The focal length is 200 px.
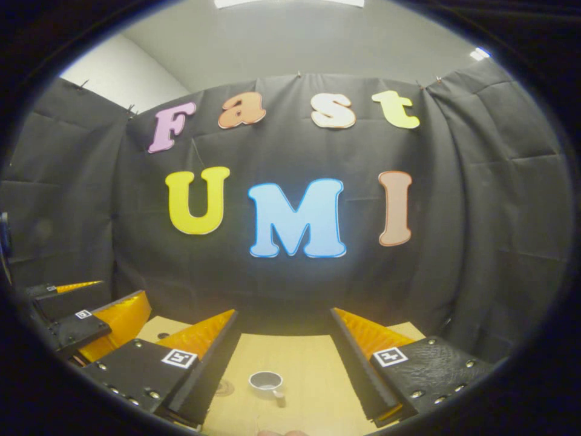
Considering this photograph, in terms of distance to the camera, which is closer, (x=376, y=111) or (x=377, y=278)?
(x=377, y=278)

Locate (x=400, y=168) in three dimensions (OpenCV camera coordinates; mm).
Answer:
(456, -237, 693)

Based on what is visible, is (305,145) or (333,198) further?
(305,145)

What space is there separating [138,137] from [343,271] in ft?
4.588

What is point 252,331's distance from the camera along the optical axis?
66.4 centimetres

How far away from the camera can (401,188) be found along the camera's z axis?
668 millimetres

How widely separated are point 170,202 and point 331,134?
791mm

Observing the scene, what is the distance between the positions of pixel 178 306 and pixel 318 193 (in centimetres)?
83.7

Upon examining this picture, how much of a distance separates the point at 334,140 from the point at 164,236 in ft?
2.929

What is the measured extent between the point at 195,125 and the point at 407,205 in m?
1.107

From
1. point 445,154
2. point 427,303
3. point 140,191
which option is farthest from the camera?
point 140,191

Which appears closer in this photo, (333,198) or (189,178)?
(333,198)

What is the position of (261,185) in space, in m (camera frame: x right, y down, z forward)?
(-0.110, -0.142, 0.736)

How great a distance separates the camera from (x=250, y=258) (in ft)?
2.318

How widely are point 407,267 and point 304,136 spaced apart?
2.448 ft

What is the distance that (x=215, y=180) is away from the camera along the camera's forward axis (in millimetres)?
766

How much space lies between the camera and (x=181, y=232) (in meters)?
0.748

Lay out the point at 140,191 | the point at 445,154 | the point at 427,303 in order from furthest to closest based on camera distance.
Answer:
the point at 140,191 → the point at 445,154 → the point at 427,303

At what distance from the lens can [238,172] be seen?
30.21 inches

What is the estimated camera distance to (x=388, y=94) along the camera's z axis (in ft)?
2.835

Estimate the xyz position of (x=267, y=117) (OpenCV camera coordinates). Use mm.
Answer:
(-109, -548, 820)

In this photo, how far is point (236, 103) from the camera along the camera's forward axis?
0.889 meters

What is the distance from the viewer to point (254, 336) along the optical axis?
60.8 cm
